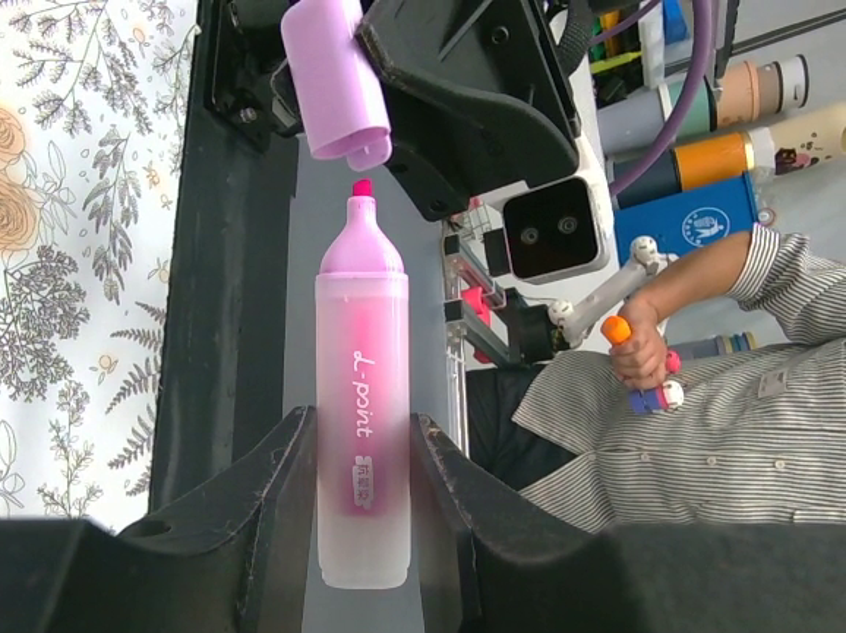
What's the minimum gripper opening that fits around the pink bottle at (363, 332)?
23 mm
From this vantage point, how far off is the pink bottle at (363, 332)?
139 mm
How long is the pink bottle at (363, 332) in actual size?
102 mm
